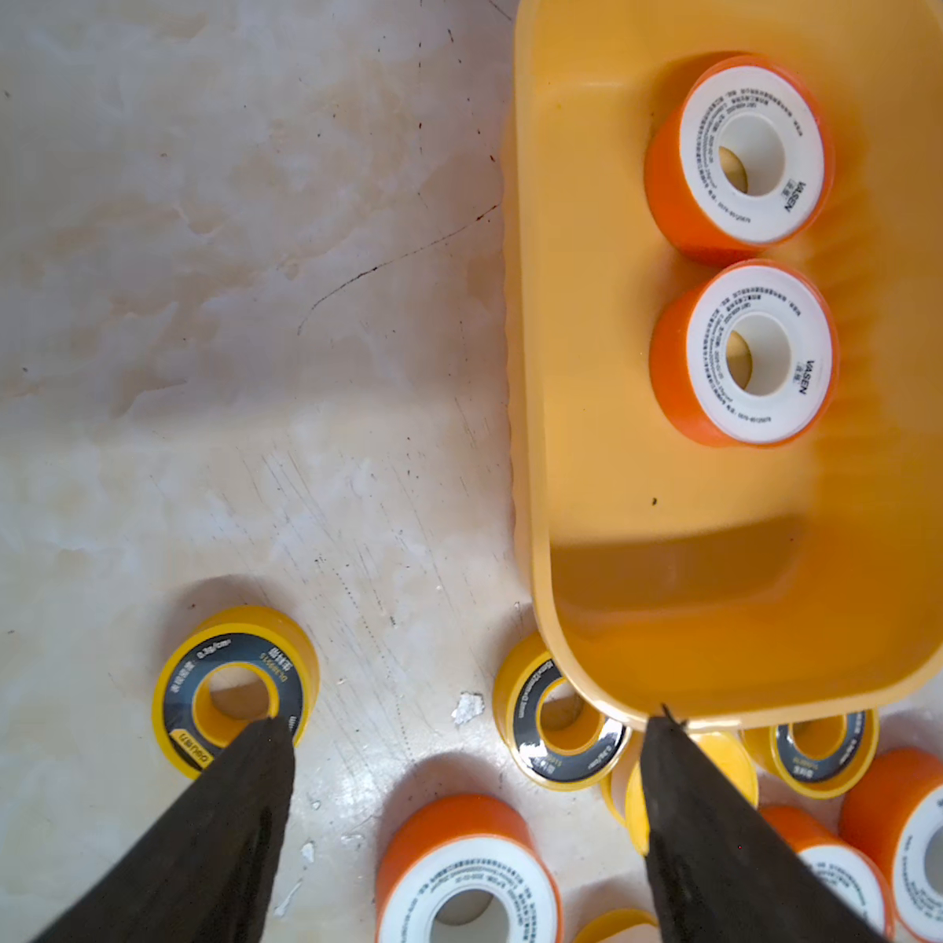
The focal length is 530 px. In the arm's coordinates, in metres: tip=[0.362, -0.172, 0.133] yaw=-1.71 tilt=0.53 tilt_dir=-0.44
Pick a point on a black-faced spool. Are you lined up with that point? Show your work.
Black-faced spool: pixel (229, 694)
Where the gripper would land: (402, 602)
Gap right in the image ≈ -0.065 m
Gap up in the image ≈ -0.030 m
Image right, in the arm's axes = (cos(yaw), sin(yaw)) = (cos(-1.71), sin(-1.71)) = (-0.139, -0.990)
Image up, in the arm's axes = (-sin(yaw), cos(yaw)) = (0.990, -0.139)
Move = gap right × image right + gap up × image up = -0.065 × (-0.139, -0.990) + (-0.030) × (0.990, -0.139) = (-0.021, 0.069) m
Goal = tip + move = (0.362, -0.172) + (-0.021, 0.069) = (0.341, -0.103) m
Distance to move = √((-0.021)² + 0.069²) = 0.072 m
Lined up (within 0.02 m)? 0.072 ≥ 0.02, so no
